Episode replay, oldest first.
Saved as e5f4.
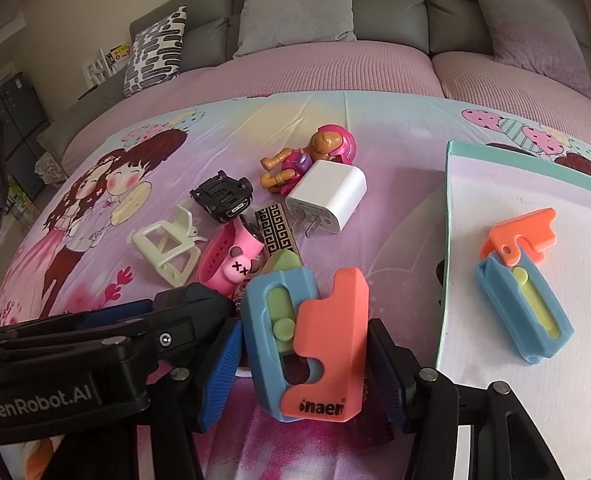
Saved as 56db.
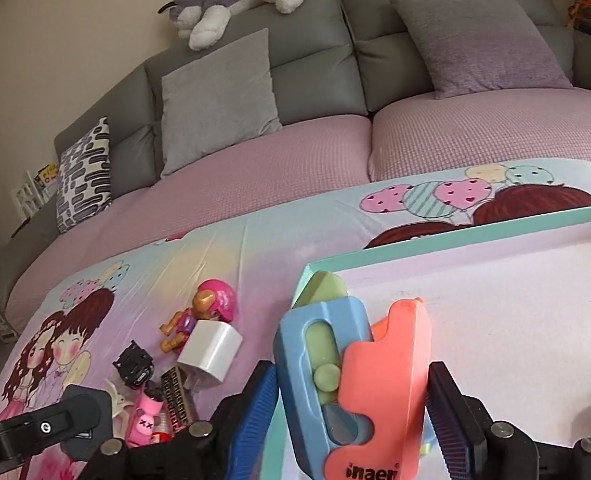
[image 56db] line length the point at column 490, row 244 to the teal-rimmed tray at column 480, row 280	0.029 m
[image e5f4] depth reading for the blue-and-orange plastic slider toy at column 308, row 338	0.103 m
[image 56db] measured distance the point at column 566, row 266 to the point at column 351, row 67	0.914 m
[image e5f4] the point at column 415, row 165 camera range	0.199 m
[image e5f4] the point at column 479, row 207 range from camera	0.157 m
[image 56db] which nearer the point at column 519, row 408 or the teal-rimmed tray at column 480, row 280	the point at column 519, row 408
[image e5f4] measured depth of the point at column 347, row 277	0.115 m
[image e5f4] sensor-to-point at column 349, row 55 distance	0.489 m
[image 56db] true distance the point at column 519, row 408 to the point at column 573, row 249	0.142 m
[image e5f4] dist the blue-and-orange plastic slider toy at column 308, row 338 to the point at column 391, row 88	0.418 m
